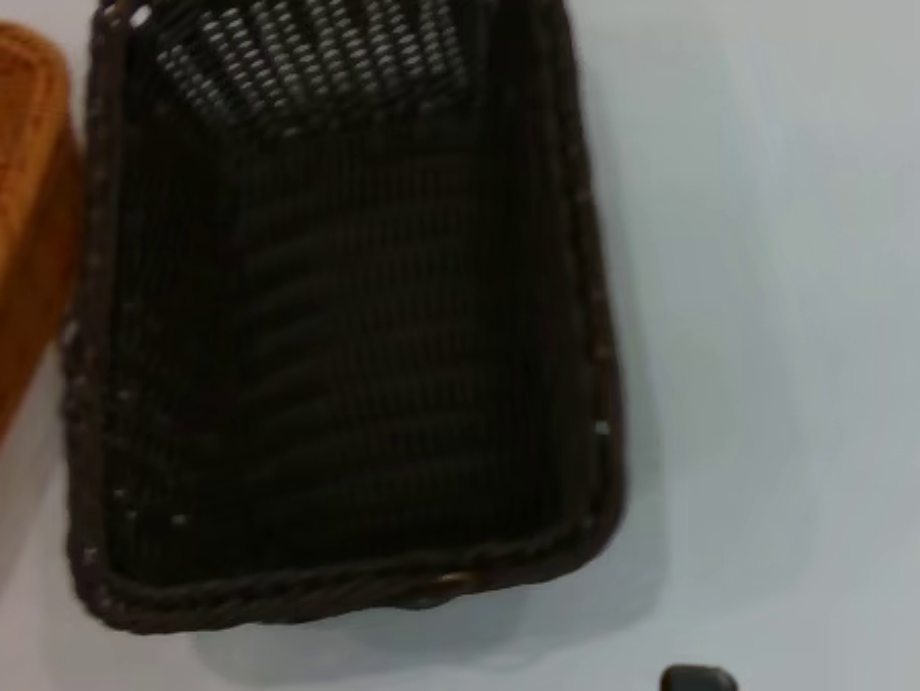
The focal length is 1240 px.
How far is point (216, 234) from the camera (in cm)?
61.0
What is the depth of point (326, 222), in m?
0.612
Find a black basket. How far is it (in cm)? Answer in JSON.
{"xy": [337, 300], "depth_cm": 59.2}
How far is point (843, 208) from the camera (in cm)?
56.9
